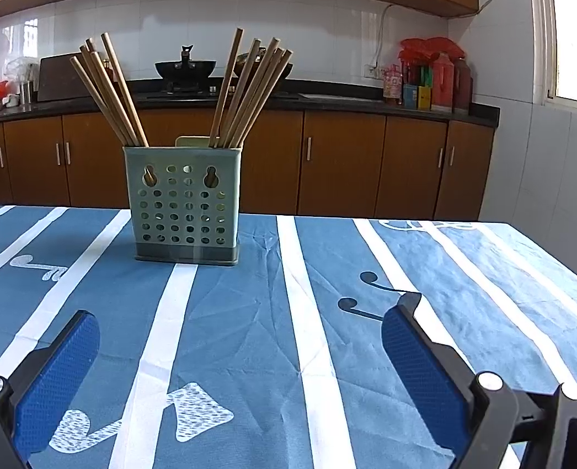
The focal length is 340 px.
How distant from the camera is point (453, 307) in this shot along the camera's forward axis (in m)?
0.36

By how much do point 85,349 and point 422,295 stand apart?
37.0 cm

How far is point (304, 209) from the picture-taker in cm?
169.4

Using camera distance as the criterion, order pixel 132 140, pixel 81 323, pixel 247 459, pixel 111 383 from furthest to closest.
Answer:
pixel 132 140
pixel 111 383
pixel 247 459
pixel 81 323

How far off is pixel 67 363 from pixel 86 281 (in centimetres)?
30.8

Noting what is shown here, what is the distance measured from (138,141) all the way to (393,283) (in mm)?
342

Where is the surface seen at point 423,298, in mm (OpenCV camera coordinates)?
(161, 76, 377)

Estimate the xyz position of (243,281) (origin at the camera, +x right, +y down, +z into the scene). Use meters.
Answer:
(-0.051, 0.054, 0.385)

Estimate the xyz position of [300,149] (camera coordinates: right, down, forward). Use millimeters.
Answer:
(60, -395, 1558)

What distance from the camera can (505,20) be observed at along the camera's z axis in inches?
54.52

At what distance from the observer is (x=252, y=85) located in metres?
0.31

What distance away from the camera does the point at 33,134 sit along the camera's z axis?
126.9 centimetres

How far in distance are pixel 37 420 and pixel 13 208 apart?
2.083 ft

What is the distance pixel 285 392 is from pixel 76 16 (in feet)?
7.70

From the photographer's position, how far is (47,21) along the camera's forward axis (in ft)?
4.80

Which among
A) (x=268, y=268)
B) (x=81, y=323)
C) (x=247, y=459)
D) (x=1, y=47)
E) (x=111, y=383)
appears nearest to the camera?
(x=81, y=323)

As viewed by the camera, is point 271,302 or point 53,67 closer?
point 271,302

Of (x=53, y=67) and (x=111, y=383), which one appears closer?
(x=111, y=383)

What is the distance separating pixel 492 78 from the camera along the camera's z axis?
1631 mm

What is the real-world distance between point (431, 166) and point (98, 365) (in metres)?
1.79

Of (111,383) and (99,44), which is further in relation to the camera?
(99,44)

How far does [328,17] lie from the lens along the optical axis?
181.2 centimetres

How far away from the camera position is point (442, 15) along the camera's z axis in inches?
73.07
